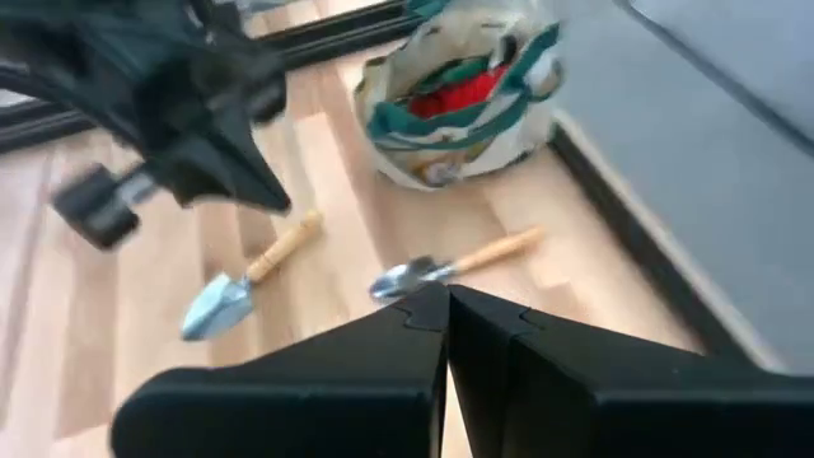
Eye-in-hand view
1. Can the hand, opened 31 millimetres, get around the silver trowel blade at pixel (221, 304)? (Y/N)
N
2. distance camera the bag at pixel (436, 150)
360 millimetres
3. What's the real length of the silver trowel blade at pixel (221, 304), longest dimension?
74 millimetres
